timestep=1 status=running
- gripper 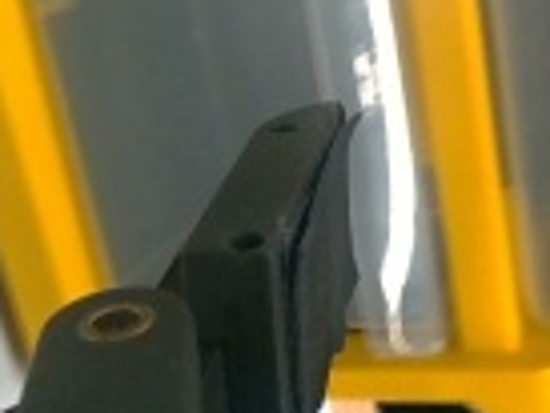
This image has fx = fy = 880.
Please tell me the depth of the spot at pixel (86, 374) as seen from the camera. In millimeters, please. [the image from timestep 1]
69
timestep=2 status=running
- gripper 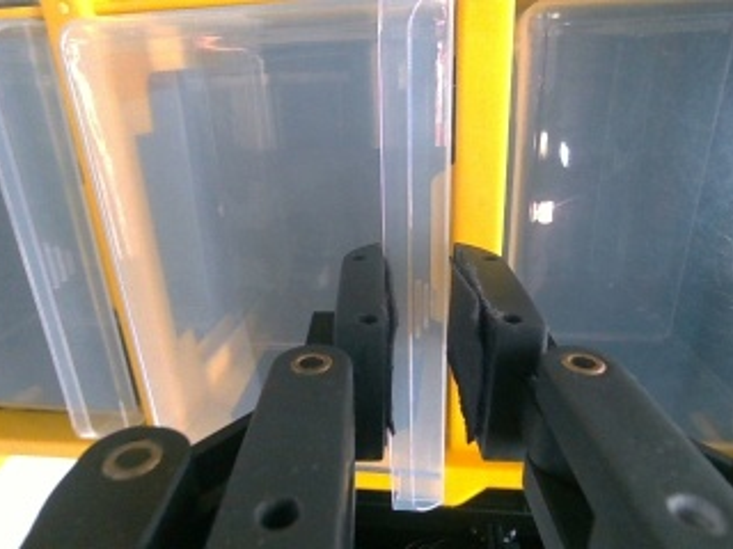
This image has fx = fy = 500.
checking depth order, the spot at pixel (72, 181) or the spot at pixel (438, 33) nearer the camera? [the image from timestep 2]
spot at pixel (438, 33)
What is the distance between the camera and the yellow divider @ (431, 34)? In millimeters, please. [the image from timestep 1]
156
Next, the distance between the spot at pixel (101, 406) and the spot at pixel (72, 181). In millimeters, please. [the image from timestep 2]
69
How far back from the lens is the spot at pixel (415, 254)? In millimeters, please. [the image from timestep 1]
171
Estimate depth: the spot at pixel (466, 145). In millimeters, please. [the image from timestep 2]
114
